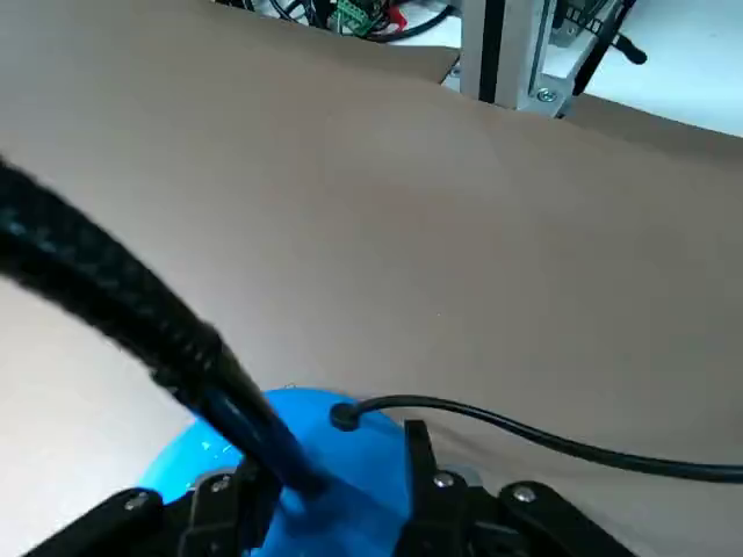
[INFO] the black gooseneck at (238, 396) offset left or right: 14 millimeters left
